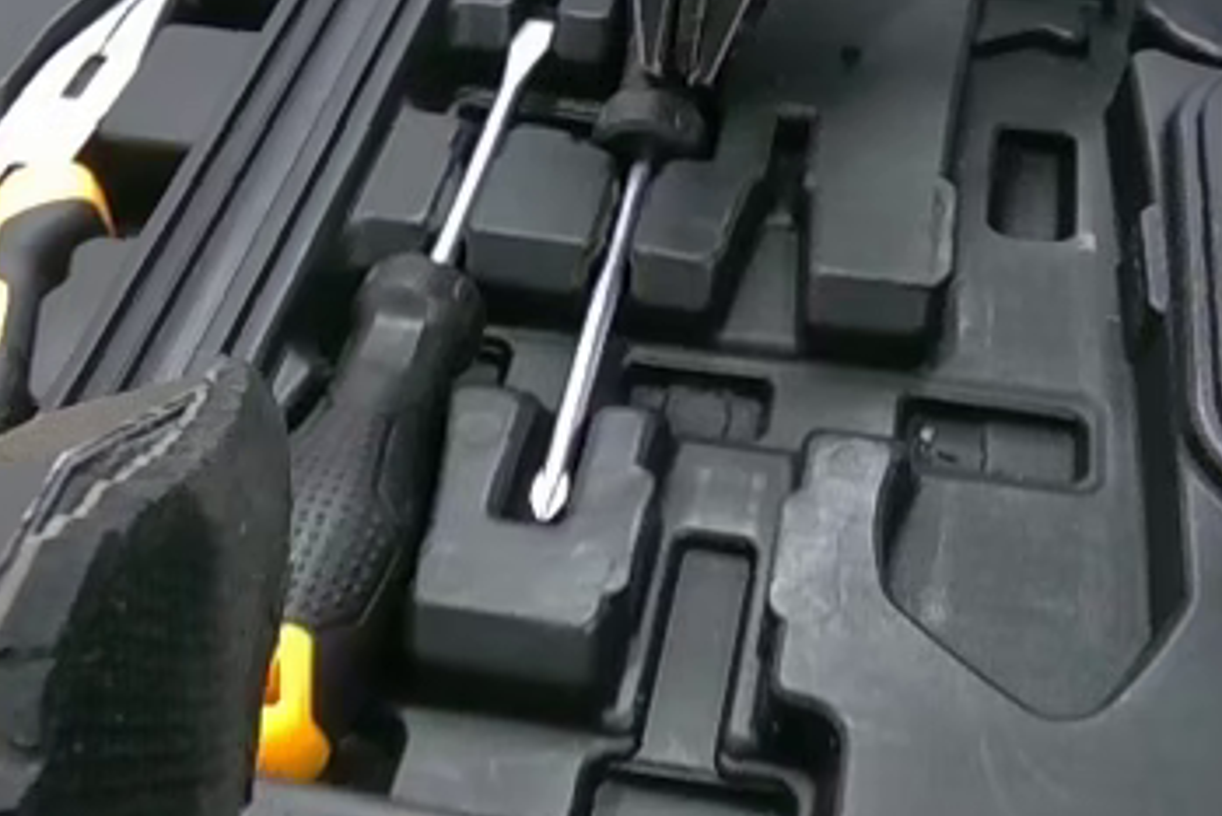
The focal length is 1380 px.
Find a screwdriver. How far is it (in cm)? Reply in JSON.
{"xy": [362, 457], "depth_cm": 19.2}
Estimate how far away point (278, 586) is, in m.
0.096
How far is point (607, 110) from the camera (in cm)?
23.8
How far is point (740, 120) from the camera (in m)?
0.240
